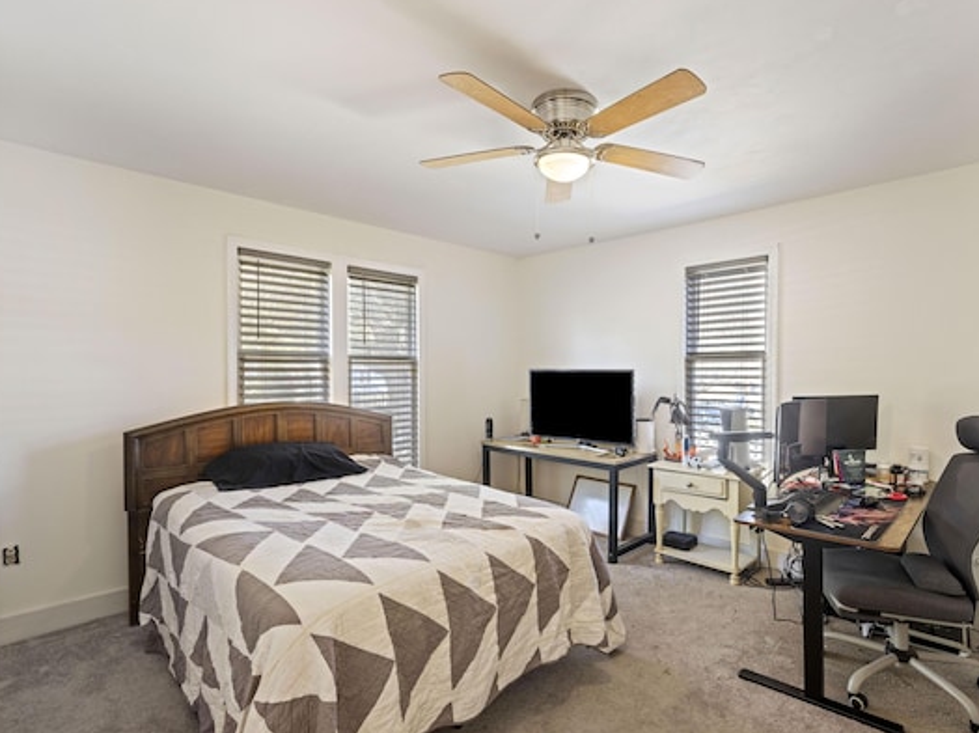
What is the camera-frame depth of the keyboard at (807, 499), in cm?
250.9
